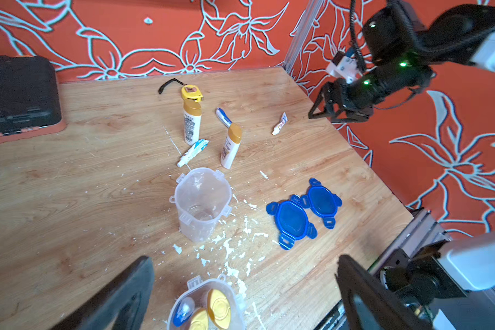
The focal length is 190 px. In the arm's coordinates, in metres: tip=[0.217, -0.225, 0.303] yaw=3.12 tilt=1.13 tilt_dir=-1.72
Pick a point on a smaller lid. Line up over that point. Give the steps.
Smaller lid: pixel (191, 106)
Where the gripper would land: (206, 290)
Gap right in the picture ≈ -0.070 m
Gap up in the picture ≈ 0.302 m
Picture right, in the arm's axes = (cos(yaw), sin(yaw)) = (cos(3.12), sin(3.12)) = (-1.000, 0.022)
Picture up, in the arm's axes = (-sin(yaw), cos(yaw)) = (-0.022, -1.000)
Move = gap right × picture right + gap up × picture up = -0.070 × (-1.000, 0.022) + 0.302 × (-0.022, -1.000) = (0.063, -0.304) m
Goal = tip + move = (0.217, -0.225) + (0.063, -0.304) = (0.280, -0.529) m
Distance to move = √(0.063² + (-0.304)²) = 0.310 m
Lined up before moving (within 0.02 m)? 0.310 ≥ 0.02, so no
